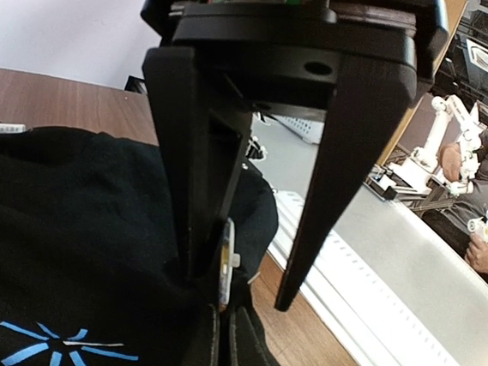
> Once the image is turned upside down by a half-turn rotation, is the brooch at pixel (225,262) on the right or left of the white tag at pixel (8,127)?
left
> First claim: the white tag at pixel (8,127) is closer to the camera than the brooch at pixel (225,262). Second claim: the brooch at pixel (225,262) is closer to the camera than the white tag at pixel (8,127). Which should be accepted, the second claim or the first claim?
the second claim
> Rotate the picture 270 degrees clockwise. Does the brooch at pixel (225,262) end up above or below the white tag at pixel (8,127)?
above
